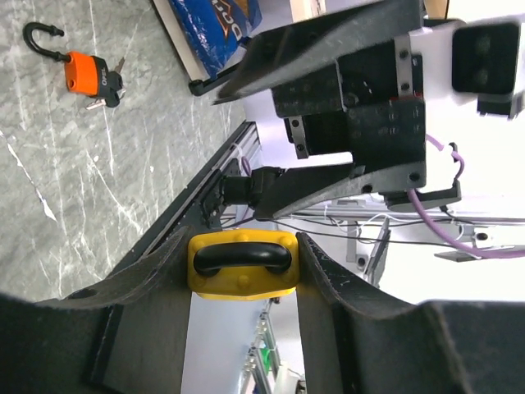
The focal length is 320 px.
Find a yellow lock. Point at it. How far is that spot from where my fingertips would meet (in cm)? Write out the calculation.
Where the fingertips would meet: at (248, 237), depth ≈ 14.9 cm
Yellow lock: at (219, 275), depth ≈ 12.6 cm
Ahead = object depth - fingertip depth = 12.6 - 14.9 = -2.3 cm
Right of the fingertips ≈ -1.1 cm
Down from the fingertips ≈ 1.2 cm
Distance = √(ahead² + right² + down²) = √((-2.3)² + (-1.1)² + 1.2²) = 2.8 cm
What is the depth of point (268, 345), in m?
1.014
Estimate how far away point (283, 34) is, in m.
0.197
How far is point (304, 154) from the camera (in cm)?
25.7
